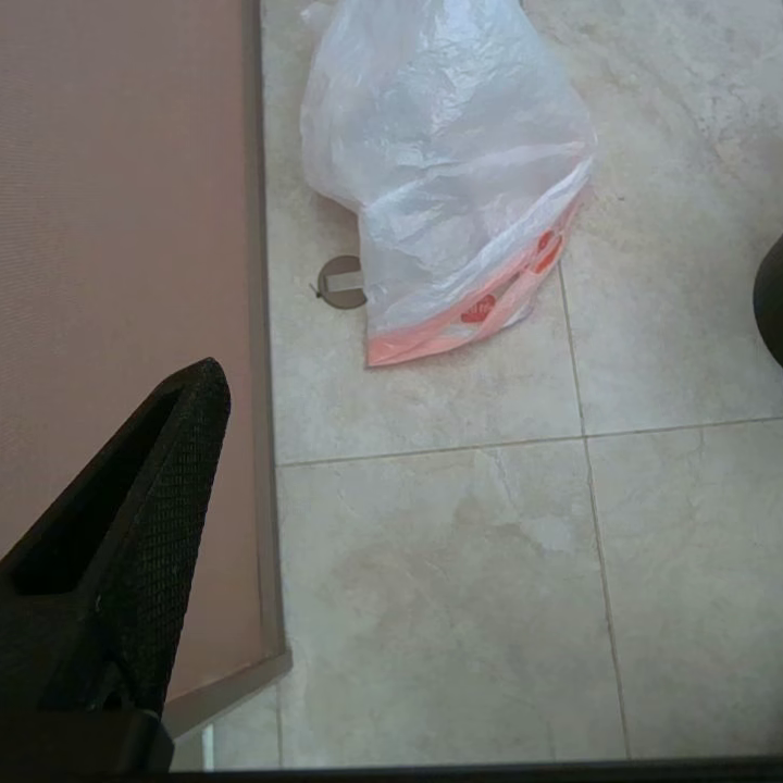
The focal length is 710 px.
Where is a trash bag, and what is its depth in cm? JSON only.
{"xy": [447, 137], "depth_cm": 62.1}
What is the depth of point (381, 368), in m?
0.69
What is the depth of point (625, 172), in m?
0.77
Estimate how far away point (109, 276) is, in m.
0.45
